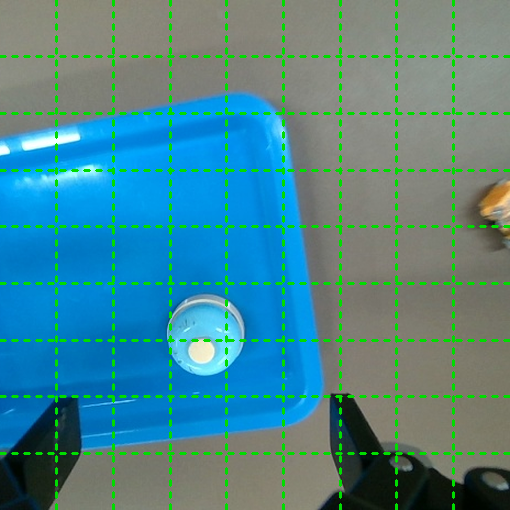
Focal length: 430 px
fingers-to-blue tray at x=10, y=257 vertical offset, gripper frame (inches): up by 1.1
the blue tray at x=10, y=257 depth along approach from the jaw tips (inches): 8.0
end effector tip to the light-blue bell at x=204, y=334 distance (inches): 6.4
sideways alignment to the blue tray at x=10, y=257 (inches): left by 7.0
